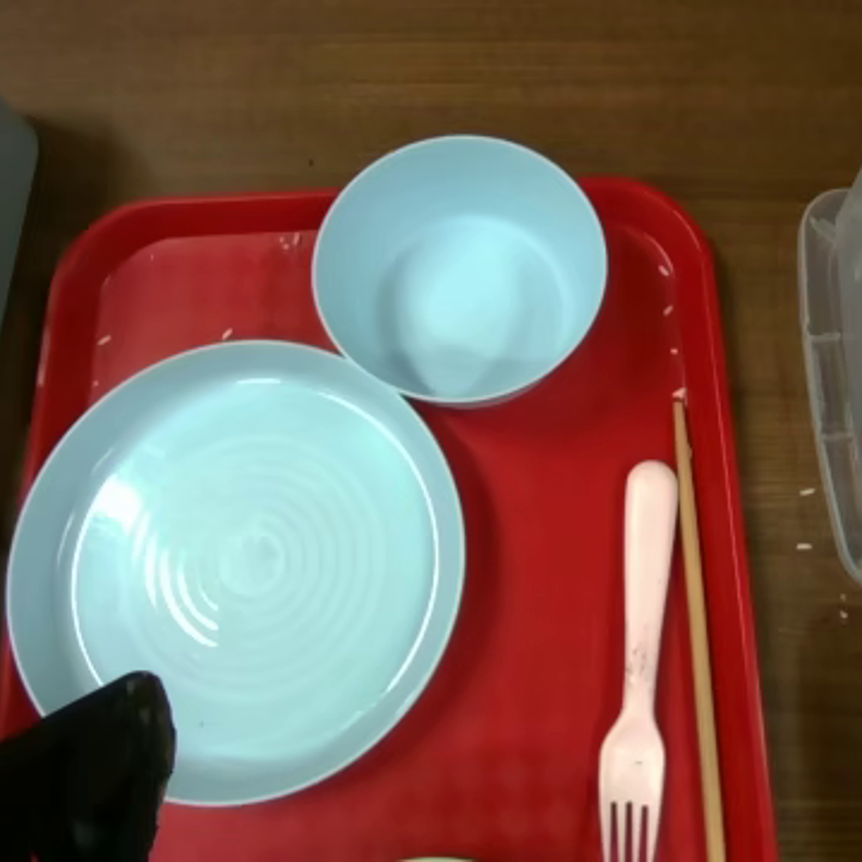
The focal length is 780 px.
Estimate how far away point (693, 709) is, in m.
0.311
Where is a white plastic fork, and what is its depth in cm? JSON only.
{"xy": [630, 745], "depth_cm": 30.2}
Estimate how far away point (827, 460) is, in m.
0.340
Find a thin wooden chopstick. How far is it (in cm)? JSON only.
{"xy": [678, 405], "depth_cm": 34.1}
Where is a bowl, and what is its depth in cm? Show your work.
Location: (460, 247)
Endpoints: (390, 385), (530, 151)
Span in pixels = √((530 − 390)² + (385 − 151)²) = 273 px
Real span ≈ 11.6 cm
Distance from the camera = focal length × real span ÷ span in pixels = 780 × 11.6 ÷ 273 = 33.1 cm
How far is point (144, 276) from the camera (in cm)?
36.5
